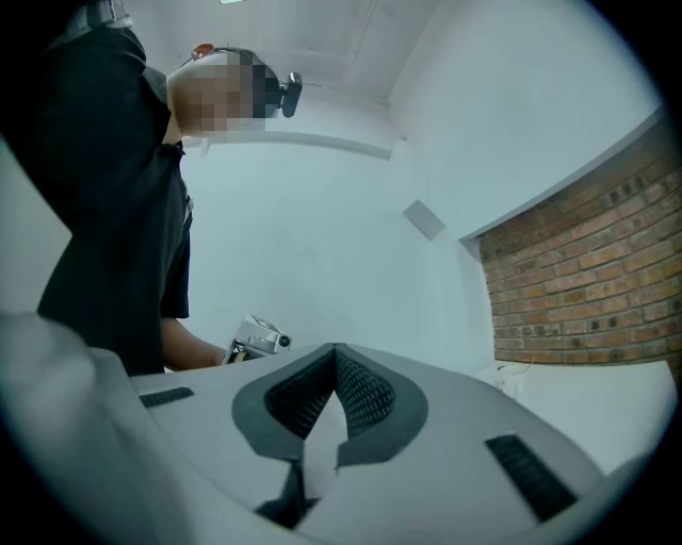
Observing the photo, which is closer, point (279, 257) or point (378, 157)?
point (279, 257)

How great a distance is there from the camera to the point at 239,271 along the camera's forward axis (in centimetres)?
61.7

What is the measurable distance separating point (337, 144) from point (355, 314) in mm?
1118

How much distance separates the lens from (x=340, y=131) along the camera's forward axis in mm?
968

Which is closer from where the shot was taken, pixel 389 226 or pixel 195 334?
pixel 195 334

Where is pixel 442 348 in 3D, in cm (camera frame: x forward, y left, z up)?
(70.6, -53.2, -41.7)

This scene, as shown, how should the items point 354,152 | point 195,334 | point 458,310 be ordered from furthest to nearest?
1. point 354,152
2. point 458,310
3. point 195,334

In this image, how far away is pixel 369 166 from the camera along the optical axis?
0.995 meters

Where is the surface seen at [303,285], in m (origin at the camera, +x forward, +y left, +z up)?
(0.667, 0.158, -0.072)

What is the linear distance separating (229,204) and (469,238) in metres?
1.275

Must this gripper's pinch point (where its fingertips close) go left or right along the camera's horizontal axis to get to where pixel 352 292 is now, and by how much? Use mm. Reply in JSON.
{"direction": "right", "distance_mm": 58}

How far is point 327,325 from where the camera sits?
0.639 m

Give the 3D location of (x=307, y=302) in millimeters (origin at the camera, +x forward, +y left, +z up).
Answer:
(649, 137, -141)

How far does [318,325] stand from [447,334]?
2.204ft

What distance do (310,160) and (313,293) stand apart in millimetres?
833

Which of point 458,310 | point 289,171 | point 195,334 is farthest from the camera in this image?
point 289,171

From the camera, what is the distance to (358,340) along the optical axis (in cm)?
64.6

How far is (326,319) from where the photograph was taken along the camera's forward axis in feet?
2.115

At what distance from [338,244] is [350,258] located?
88mm

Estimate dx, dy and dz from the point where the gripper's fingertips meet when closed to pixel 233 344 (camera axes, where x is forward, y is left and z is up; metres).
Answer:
(0.104, 0.159, -0.065)

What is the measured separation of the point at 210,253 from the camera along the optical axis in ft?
1.988

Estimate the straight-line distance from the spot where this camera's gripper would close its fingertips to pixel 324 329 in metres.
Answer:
0.563

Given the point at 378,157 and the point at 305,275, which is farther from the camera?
the point at 378,157

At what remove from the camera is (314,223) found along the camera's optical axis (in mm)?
770

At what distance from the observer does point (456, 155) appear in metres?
0.673

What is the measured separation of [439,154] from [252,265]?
1.223 m

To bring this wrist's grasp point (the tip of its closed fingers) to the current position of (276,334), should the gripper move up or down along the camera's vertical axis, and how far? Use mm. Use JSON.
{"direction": "down", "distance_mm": 60}
